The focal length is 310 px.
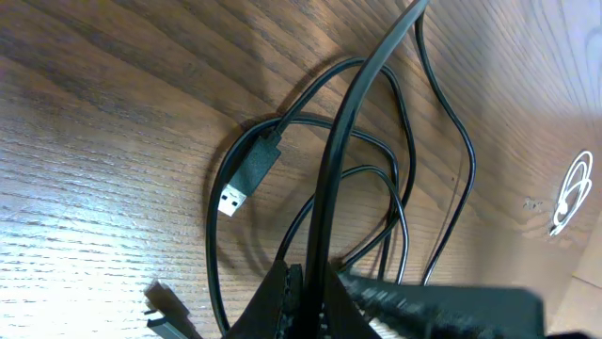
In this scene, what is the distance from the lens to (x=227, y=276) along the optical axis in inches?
6.37

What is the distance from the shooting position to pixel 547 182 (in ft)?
1.453

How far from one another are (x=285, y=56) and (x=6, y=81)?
103 mm

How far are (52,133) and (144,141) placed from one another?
0.095ft

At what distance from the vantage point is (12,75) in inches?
3.73

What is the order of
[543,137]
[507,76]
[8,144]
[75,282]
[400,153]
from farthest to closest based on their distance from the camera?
[543,137], [507,76], [400,153], [75,282], [8,144]

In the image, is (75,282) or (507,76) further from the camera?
(507,76)

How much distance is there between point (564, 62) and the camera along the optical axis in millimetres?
357

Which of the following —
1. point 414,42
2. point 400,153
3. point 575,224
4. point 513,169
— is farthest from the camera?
point 575,224

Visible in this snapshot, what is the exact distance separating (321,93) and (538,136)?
0.345 meters

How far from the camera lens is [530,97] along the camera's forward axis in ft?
1.068

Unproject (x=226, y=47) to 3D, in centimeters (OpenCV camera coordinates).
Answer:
(-3.3, -5.2, 13.0)

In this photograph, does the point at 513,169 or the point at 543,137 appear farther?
the point at 543,137

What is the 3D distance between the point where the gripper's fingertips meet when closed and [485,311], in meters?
0.069

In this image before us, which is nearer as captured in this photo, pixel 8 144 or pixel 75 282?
pixel 8 144

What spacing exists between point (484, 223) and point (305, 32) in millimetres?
311

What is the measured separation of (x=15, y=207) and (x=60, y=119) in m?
0.034

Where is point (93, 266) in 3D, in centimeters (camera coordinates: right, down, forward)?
(-8.5, 3.9, 12.3)

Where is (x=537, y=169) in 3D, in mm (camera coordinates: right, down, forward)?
(312, -1, 403)

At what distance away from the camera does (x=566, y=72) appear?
1.212ft

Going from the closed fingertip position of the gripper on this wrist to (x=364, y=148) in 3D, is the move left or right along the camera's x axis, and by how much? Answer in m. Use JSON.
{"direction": "right", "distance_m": 0.040}

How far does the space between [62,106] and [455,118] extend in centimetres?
24.9

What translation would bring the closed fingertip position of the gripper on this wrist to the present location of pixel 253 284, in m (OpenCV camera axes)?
(-0.028, 0.032, 0.079)

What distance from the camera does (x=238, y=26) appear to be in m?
0.131

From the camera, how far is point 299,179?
173 millimetres

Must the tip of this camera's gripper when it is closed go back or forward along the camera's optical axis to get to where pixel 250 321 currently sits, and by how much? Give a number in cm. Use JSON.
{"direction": "back", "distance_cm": 3.6}

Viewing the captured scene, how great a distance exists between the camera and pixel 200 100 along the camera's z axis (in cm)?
13.0
